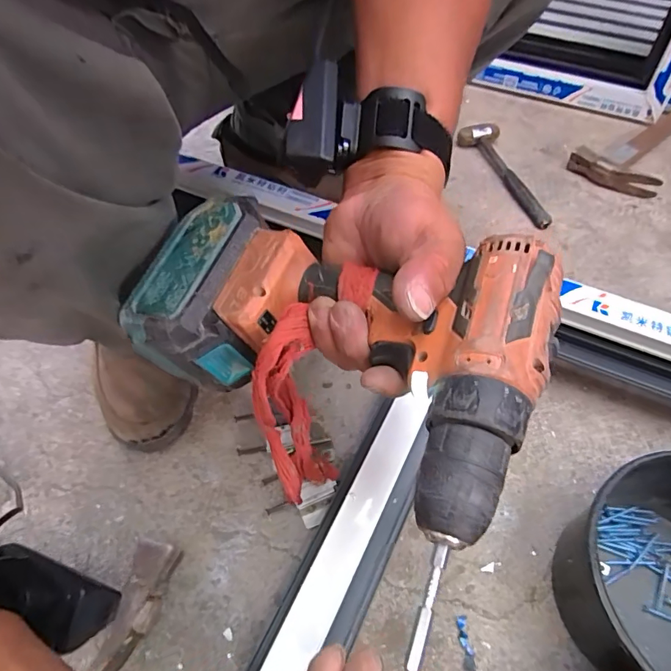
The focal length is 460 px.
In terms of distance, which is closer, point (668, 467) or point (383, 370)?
point (383, 370)

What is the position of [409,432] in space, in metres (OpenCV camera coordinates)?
(0.064, 0.085, 0.378)

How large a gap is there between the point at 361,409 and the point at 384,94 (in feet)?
1.015

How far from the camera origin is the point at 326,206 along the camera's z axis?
549mm

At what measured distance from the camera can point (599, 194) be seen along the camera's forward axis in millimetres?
711

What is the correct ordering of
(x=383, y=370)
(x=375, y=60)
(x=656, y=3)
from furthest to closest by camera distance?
(x=656, y=3), (x=375, y=60), (x=383, y=370)

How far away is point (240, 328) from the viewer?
0.899 ft

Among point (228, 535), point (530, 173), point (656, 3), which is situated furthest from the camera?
point (656, 3)

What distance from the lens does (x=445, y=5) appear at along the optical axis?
0.926 feet

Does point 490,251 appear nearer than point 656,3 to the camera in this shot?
Yes

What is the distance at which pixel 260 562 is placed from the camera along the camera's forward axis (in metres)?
0.409

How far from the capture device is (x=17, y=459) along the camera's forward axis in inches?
19.22

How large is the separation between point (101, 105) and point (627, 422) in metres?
0.520

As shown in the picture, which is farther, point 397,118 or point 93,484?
point 93,484

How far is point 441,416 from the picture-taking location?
19.6cm

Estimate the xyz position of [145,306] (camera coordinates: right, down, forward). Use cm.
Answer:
(-11.5, -1.5, 29.7)

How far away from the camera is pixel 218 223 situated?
1.030 feet

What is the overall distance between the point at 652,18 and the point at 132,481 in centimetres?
138.3

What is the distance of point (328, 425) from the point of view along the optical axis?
489 millimetres

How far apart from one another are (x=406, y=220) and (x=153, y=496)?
0.373 m

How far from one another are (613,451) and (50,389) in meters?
0.617

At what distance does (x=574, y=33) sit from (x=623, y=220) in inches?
28.26

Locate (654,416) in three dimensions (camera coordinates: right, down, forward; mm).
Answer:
(351, 90, 462)
